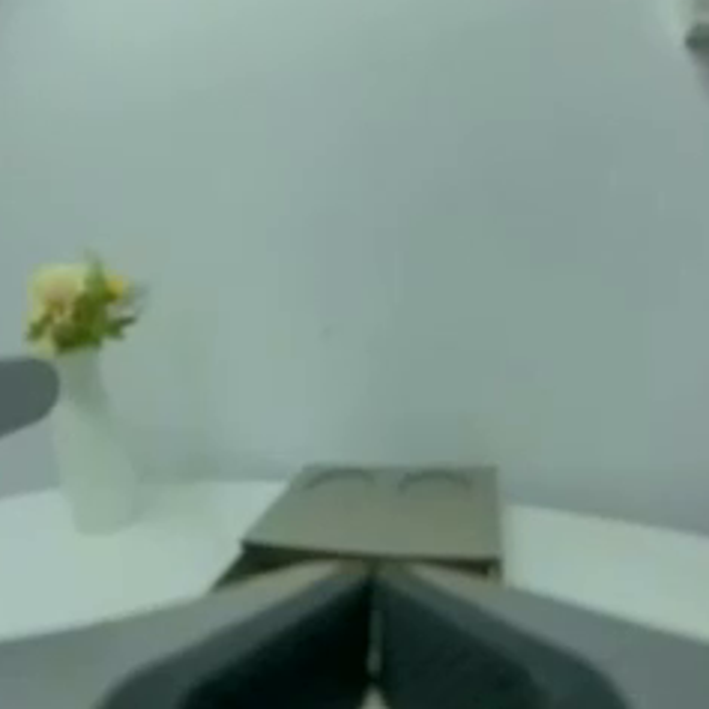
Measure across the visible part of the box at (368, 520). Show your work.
Actual size ~ 24.1 cm
Opposite edges: (258, 520), (498, 520)
Apparent size = 498 - 258 = 240 px
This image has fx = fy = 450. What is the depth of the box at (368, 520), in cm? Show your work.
Depth = focal length * actual size / apparent size = 450 * 24.1 / 240 = 45.2 cm
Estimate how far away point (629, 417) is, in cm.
48.8
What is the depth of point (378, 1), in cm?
50.1
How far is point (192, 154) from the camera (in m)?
0.629
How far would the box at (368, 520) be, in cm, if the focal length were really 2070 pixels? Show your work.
Depth = focal length * actual size / apparent size = 2070 * 24.1 / 240 = 207.9 cm
